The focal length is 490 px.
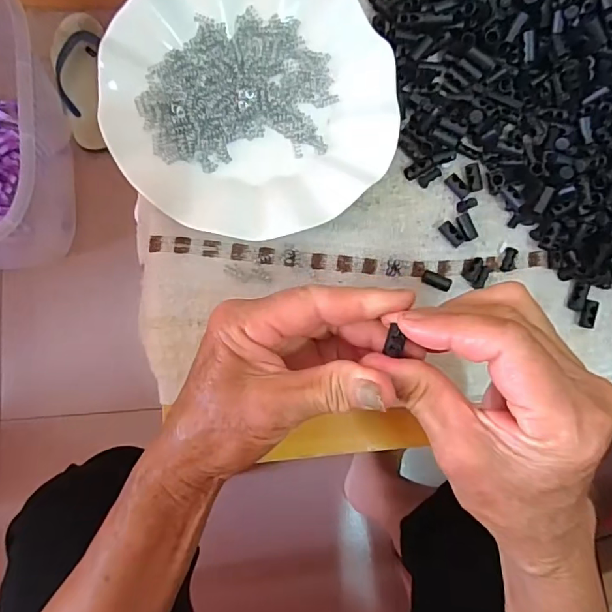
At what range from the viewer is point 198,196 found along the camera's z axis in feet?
0.999

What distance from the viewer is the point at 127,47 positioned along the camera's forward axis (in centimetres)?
30.2

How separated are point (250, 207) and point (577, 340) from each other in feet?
0.769

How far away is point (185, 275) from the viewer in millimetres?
311

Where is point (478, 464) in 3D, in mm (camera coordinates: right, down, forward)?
(73, 67, 215)

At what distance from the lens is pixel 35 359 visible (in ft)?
2.554

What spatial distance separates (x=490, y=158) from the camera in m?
0.334

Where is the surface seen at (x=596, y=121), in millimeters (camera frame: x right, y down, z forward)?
(195, -125, 333)

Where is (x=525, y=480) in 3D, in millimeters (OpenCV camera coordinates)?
(90, 72, 209)

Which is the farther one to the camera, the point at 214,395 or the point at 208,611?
the point at 208,611

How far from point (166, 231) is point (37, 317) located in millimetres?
579

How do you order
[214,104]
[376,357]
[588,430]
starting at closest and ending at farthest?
[588,430] < [376,357] < [214,104]

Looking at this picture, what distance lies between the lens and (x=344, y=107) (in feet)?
1.070

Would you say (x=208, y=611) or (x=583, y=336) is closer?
(x=583, y=336)

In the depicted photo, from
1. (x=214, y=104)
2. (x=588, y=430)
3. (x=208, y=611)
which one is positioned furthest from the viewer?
(x=208, y=611)

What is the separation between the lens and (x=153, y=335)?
1.005 feet

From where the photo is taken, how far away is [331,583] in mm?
784

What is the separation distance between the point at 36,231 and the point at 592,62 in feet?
2.501

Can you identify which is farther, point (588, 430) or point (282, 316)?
point (282, 316)

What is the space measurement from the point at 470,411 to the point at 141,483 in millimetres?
164

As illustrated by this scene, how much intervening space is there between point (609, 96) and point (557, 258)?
0.111 meters

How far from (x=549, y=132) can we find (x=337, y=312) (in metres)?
0.222

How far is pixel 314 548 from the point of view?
785mm
